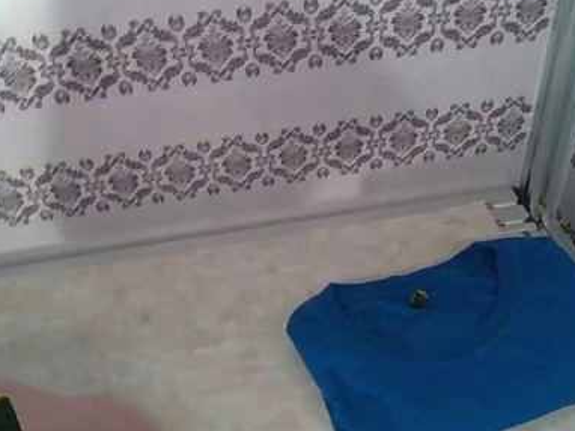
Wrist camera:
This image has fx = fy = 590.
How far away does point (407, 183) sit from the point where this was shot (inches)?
26.3 inches

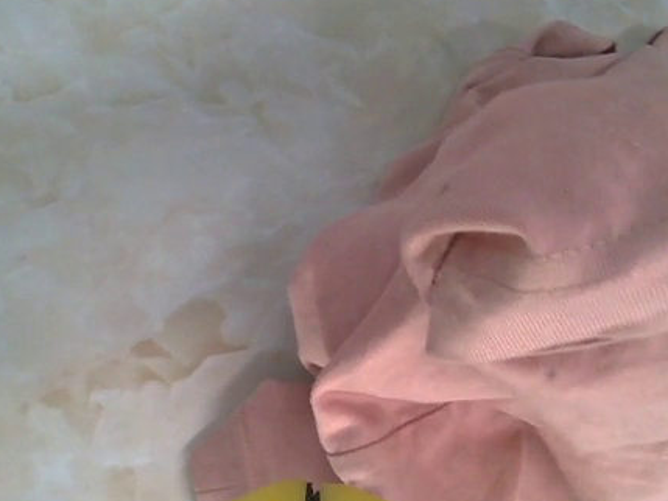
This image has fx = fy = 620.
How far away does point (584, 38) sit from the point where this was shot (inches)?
13.0 inches

